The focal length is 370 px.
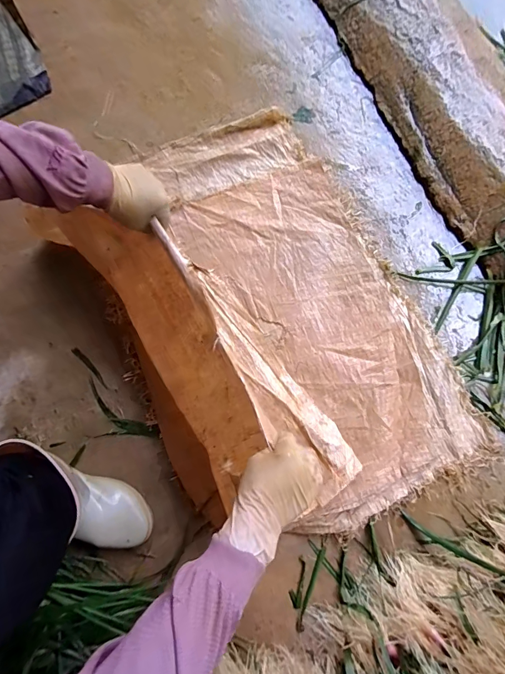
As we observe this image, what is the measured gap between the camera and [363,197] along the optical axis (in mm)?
770

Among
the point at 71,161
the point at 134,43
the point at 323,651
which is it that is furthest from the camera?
the point at 134,43

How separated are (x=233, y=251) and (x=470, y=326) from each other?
1.583 ft

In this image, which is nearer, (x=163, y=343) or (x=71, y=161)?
(x=71, y=161)

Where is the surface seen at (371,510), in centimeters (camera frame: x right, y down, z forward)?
(20.0, 29.1, 61.9)

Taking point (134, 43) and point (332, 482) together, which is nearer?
point (332, 482)

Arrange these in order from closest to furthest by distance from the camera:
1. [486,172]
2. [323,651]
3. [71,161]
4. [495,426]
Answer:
1. [71,161]
2. [323,651]
3. [495,426]
4. [486,172]

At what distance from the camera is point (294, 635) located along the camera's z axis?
593 millimetres

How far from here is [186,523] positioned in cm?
64.6

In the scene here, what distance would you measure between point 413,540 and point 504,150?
75.2 cm

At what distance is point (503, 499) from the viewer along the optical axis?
2.096 feet

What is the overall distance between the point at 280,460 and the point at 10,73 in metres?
1.02

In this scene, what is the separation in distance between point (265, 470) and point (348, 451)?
26.7 centimetres

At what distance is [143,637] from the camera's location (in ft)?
0.98

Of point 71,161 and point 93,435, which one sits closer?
point 71,161

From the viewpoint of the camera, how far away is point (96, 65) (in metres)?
0.85

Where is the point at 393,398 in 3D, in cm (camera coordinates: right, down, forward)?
(25.3, 11.1, 66.7)

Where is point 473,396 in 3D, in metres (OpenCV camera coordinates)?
(0.405, 0.110, 0.675)

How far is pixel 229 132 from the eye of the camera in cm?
80.4

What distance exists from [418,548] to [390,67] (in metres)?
0.96

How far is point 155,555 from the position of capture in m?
0.63

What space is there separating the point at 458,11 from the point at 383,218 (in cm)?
54.5

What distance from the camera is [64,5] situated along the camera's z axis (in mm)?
891
